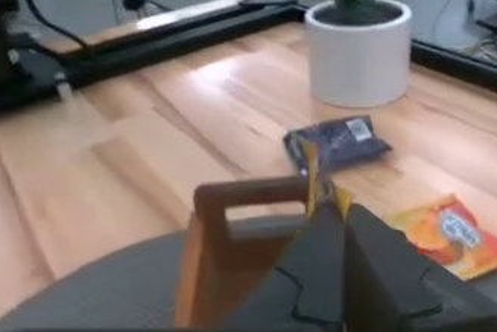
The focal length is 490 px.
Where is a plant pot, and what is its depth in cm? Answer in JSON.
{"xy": [359, 54], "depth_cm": 41.8}
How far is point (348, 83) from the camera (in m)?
0.435
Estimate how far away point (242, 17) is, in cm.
64.2
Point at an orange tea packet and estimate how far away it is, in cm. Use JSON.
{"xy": [440, 227], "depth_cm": 29.2}
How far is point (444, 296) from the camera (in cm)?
6.5
